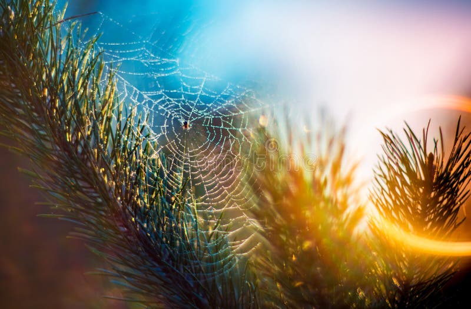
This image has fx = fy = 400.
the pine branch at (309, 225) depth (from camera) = 0.35 metres
